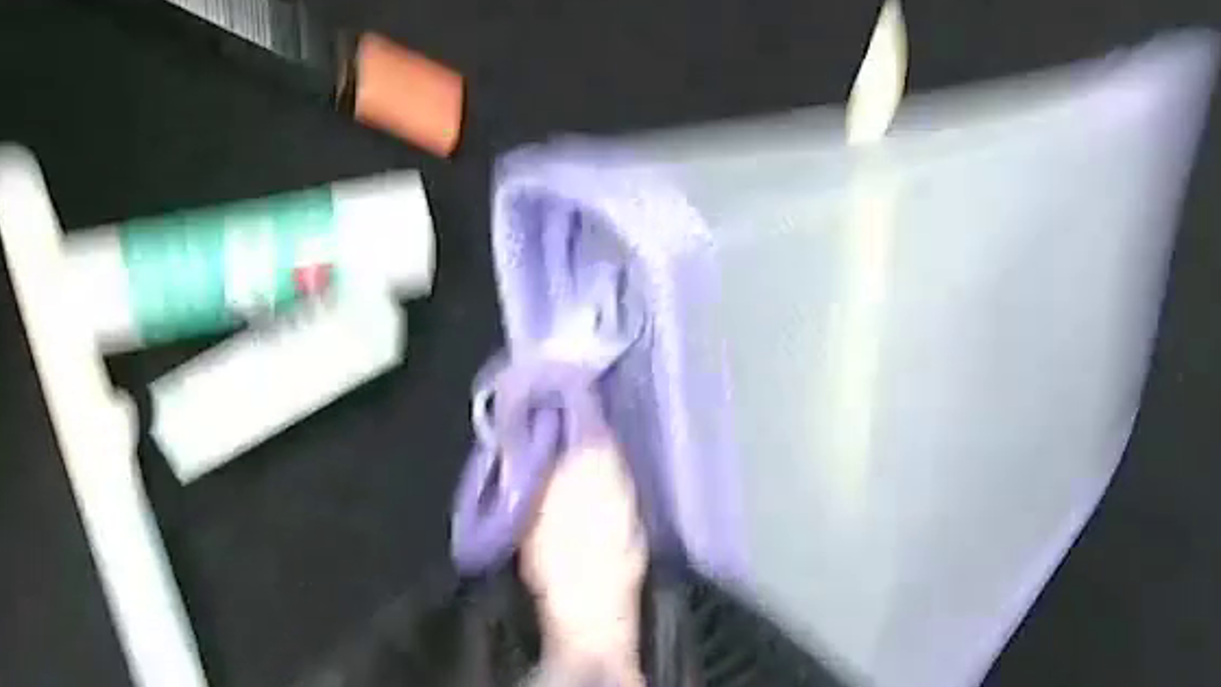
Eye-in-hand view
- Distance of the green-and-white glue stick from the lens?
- Approximately 23 cm
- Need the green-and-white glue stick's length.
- Approximately 8 cm
